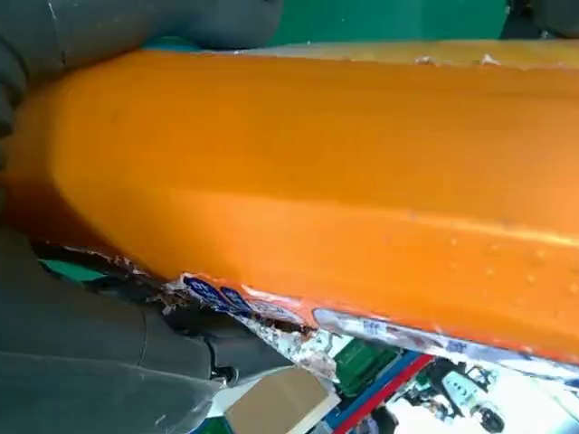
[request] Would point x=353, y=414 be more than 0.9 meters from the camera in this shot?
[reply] Yes
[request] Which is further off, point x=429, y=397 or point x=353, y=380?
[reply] Point x=429, y=397
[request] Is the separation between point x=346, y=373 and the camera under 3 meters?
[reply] Yes
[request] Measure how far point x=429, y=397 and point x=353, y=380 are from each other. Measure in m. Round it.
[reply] 2.2 meters
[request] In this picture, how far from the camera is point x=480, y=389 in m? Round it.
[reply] 4.0 meters
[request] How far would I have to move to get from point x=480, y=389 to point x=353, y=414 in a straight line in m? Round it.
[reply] 2.6 meters
